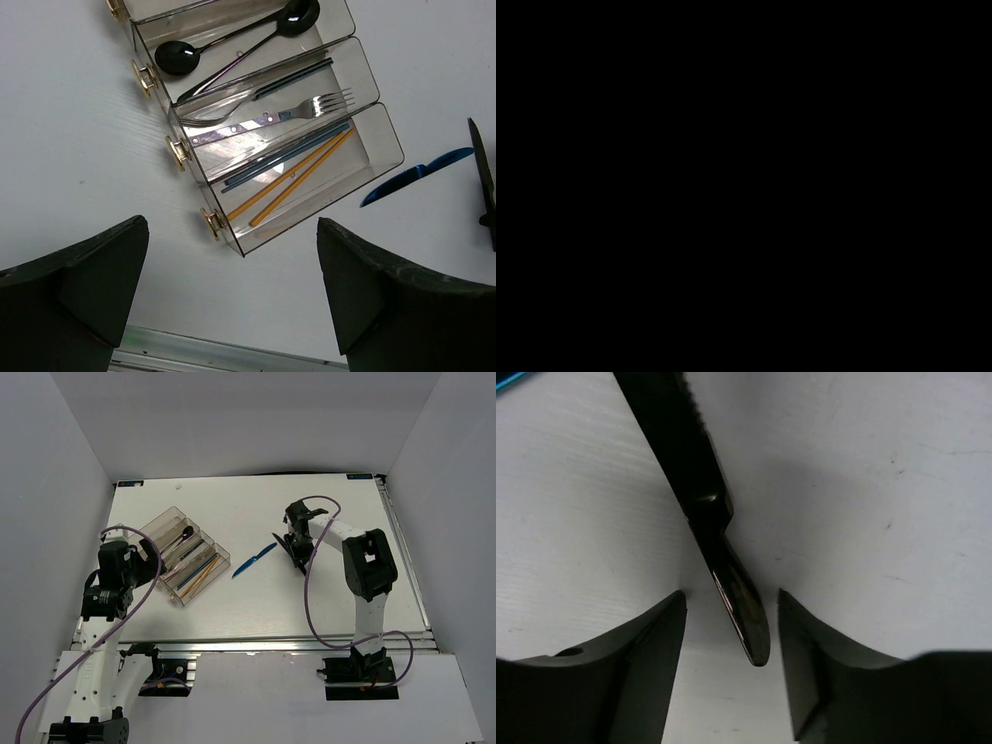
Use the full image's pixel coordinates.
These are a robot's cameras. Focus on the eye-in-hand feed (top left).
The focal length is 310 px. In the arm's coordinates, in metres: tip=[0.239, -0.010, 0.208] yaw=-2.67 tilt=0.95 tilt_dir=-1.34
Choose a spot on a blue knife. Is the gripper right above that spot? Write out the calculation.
Blue knife: pixel (418, 177)
Going straight down, the gripper lands at: (182, 208)
Offset right in the picture: about 0.334 m
Offset up in the picture: about 0.041 m
Picture right, in the arm's axes = (cos(yaw), sin(yaw)) = (cos(-2.67), sin(-2.67)) = (-0.891, -0.454)
Picture up, in the arm's axes = (-sin(yaw), cos(yaw)) = (0.454, -0.891)
Move = offset right * picture right + offset up * picture up = 0.334 * (-0.891, -0.454) + 0.041 * (0.454, -0.891) = (-0.279, -0.188) m
New position = tip + move = (0.239, -0.010) + (-0.279, -0.188) = (-0.040, -0.198) m
Distance to move = sqrt((-0.279)^2 + (-0.188)^2) = 0.336 m
Lined up (within 0.02 m)? 0.336 >= 0.02, so no
